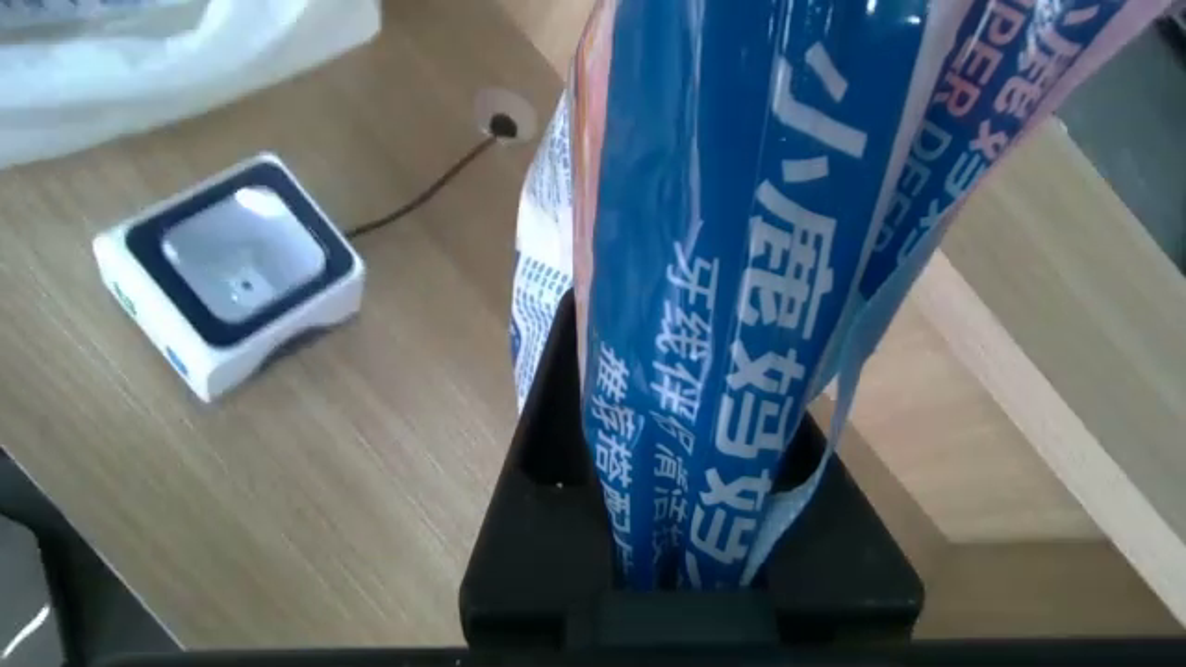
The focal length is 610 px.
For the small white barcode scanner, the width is 11.8 centimetres.
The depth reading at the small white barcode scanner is 32.8 centimetres.
